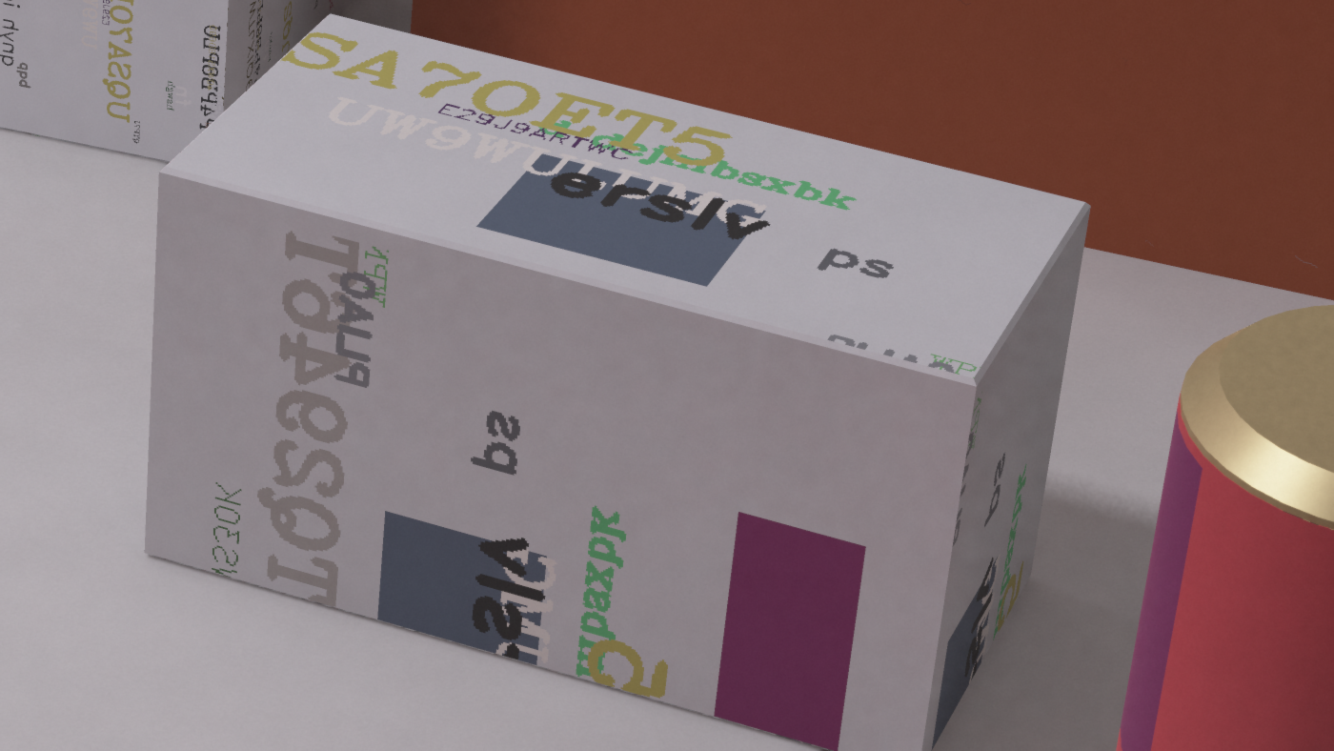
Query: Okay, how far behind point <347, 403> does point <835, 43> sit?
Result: 147 millimeters
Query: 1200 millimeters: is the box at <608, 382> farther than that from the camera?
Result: No
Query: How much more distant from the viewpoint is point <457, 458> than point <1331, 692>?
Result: 164 millimeters
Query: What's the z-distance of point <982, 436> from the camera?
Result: 658 millimeters
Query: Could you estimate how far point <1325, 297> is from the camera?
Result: 828 millimeters
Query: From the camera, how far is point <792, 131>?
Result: 708 millimeters
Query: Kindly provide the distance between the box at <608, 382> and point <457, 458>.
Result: 32 millimeters
